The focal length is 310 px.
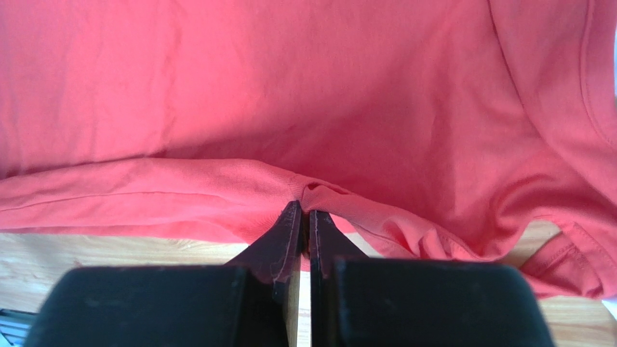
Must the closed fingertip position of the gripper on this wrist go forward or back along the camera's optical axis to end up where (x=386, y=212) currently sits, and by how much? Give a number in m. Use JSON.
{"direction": "forward", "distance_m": 0.037}

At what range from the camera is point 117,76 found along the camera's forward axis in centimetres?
24.9

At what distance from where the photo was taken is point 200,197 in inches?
10.06

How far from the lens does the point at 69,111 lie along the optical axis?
28.3cm

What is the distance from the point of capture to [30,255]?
1.470ft

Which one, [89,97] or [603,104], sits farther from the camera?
[89,97]

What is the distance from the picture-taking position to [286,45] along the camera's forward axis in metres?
0.20

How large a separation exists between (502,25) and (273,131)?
0.15 m

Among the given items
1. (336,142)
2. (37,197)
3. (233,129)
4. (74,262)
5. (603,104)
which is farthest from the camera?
(74,262)

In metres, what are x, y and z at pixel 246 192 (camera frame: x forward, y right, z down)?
(0.220, -0.041, 0.014)

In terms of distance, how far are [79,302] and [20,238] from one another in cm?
55.6

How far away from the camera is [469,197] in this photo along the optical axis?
0.19 meters

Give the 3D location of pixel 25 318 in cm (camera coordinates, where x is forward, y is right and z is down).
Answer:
(57.3, -51.8, 27.2)

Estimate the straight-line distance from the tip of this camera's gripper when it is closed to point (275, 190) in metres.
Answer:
0.06

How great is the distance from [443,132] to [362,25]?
78 mm

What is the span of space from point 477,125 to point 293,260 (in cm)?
14.5

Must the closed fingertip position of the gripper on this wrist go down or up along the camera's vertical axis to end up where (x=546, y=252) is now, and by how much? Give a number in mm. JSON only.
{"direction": "down", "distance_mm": 34}

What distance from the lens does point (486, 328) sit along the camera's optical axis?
0.096 ft

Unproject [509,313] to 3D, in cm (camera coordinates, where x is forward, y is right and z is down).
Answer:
(3.0, 2.0, 1.4)

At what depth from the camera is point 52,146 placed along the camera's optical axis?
307 mm

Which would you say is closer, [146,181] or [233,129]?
[233,129]

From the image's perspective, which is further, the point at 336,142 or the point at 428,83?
the point at 336,142

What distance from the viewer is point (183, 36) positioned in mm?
216

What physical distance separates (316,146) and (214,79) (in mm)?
88

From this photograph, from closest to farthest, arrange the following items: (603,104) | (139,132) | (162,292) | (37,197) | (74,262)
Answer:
(162,292) < (603,104) < (139,132) < (37,197) < (74,262)

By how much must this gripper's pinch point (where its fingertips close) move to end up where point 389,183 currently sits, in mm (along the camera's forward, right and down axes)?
(58, 57, -9)

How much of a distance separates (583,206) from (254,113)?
0.684 feet
